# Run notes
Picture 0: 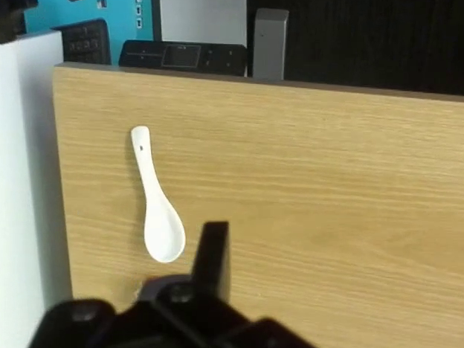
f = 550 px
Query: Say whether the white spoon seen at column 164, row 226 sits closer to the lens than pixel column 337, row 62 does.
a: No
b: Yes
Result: b
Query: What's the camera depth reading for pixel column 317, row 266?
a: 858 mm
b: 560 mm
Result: b
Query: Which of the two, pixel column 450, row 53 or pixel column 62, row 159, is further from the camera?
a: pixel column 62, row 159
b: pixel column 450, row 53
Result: b
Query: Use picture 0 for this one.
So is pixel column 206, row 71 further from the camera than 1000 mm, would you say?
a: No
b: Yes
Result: a
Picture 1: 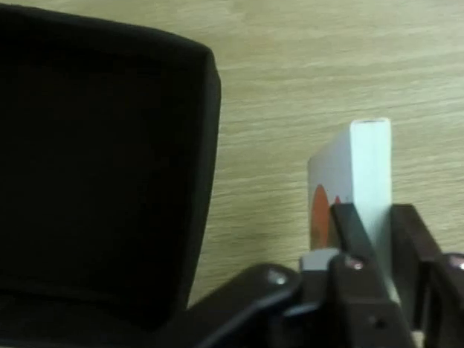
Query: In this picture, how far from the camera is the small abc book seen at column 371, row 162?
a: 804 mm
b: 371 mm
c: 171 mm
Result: c
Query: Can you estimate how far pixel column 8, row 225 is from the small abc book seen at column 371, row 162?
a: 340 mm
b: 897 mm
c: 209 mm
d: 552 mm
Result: c
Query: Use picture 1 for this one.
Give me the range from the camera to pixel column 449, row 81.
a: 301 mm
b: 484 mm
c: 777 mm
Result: a
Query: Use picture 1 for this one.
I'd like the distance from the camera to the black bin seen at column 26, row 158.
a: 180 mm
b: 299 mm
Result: b
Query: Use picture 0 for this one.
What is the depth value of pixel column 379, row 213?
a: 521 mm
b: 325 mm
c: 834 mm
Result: a
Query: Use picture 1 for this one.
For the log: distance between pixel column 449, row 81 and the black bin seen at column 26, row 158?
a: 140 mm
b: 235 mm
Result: b
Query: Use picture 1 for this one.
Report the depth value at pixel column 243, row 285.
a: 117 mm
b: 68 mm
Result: a
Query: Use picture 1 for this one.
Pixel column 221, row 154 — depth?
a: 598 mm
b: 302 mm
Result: b
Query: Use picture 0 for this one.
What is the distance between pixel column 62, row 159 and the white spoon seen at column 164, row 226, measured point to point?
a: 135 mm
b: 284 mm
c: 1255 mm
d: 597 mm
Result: a
